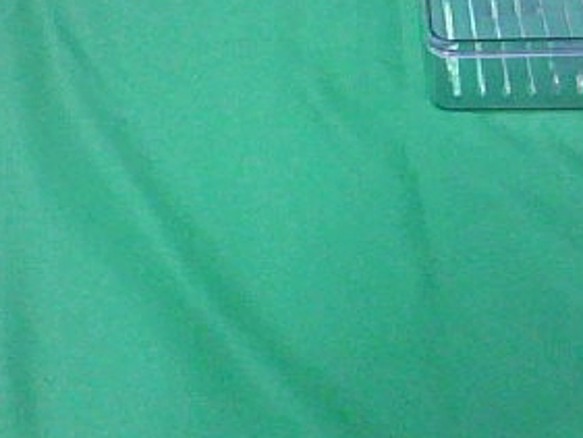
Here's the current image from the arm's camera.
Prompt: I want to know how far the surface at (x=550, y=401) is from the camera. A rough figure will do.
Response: 379 mm

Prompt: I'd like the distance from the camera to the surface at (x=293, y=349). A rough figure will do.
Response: 392 mm

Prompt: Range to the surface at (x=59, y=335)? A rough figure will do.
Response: 397 mm

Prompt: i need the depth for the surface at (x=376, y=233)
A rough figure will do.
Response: 418 mm

